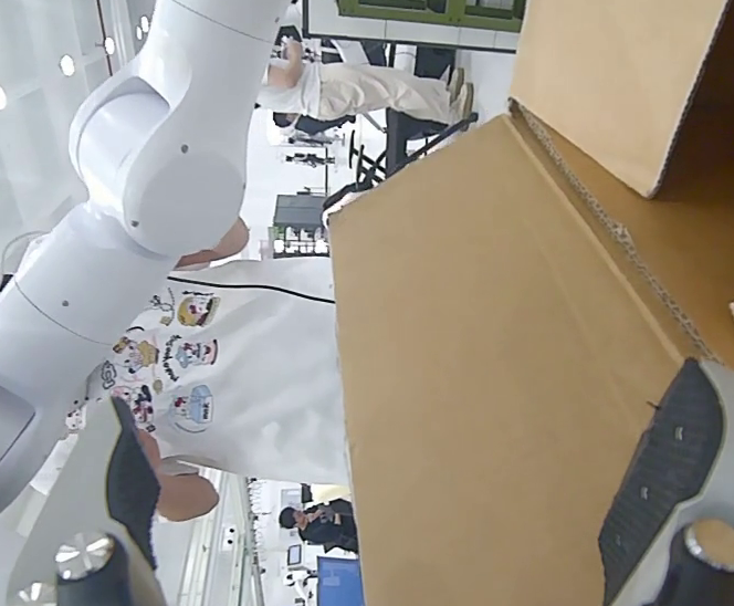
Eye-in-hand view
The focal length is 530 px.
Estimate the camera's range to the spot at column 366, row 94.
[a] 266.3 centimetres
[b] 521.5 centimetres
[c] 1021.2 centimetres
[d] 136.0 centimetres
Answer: [a]
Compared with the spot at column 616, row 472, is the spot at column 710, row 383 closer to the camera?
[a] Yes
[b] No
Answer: [a]
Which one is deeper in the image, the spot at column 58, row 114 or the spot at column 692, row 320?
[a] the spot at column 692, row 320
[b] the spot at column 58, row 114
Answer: [b]
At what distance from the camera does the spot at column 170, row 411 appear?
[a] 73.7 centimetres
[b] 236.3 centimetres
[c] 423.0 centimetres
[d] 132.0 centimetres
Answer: [a]
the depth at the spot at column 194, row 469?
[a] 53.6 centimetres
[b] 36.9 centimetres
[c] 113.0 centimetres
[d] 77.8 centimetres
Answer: [d]
